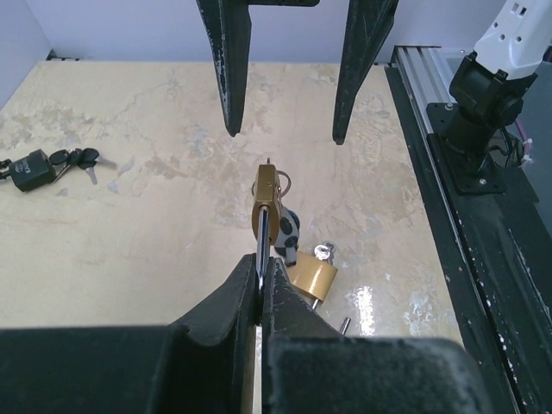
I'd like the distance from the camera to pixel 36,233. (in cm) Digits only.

44.3

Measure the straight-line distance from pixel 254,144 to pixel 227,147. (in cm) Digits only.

4.5

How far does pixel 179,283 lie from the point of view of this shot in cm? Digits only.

40.6

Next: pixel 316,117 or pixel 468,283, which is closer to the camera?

pixel 468,283

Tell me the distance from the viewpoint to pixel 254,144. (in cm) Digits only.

54.3

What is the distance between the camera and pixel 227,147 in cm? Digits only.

53.7

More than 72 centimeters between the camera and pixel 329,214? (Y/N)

N

